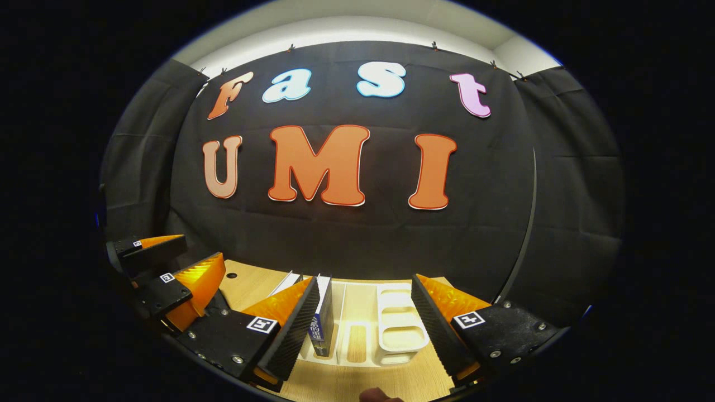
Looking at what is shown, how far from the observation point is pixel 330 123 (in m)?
0.565

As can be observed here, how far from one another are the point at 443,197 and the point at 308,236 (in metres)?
0.536

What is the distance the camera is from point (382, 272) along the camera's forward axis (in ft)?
2.283

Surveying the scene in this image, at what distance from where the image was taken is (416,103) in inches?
21.05

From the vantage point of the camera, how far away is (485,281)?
70.0 cm

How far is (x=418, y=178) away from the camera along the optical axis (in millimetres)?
598

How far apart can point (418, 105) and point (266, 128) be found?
0.581m

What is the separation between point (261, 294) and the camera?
0.526m

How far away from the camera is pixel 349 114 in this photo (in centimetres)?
55.6

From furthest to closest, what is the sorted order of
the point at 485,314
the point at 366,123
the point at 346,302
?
the point at 366,123
the point at 346,302
the point at 485,314

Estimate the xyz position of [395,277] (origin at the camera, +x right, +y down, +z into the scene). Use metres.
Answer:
(0.154, 0.345, 0.701)

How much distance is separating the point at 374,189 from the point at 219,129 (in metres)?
0.789

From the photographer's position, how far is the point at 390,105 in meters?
0.541

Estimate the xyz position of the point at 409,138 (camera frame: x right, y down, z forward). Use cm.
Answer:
(17.5, -26.5, 56.6)

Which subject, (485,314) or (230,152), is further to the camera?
(230,152)

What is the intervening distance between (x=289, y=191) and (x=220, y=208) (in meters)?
0.406

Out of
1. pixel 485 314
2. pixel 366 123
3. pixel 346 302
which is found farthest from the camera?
pixel 366 123

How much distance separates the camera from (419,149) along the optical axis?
1.885 ft

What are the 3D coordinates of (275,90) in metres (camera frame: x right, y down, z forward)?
(-0.349, -0.542, 0.541)

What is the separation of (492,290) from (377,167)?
1.010 m

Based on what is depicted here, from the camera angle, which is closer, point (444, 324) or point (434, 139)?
point (444, 324)

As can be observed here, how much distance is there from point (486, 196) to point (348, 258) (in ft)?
2.083

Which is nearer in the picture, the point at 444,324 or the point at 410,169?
the point at 444,324
